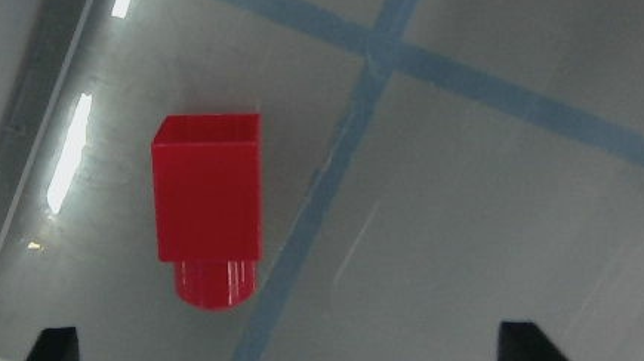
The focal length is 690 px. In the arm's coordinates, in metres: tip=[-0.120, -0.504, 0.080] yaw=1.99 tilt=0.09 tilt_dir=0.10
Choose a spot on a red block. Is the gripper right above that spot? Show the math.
Red block: pixel (205, 156)
Where the gripper would land: (274, 216)
Error right in the picture ≈ -0.020 m
Error up in the picture ≈ 0.033 m
Picture right, in the arm's axes = (cos(yaw), sin(yaw)) = (cos(1.99), sin(1.99)) = (-0.407, 0.913)
Picture up, in the arm's axes = (-sin(yaw), cos(yaw)) = (-0.913, -0.407)
Move = error right · picture right + error up · picture up = -0.020 · (-0.407, 0.913) + 0.033 · (-0.913, -0.407) = (-0.022, -0.032) m
New position = tip + move = (-0.120, -0.504) + (-0.022, -0.032) = (-0.142, -0.536) m
Distance to move = √((-0.022)² + (-0.032)²) = 0.039 m
Lined up (within 0.02 m)? 0.039 ≥ 0.02, so no
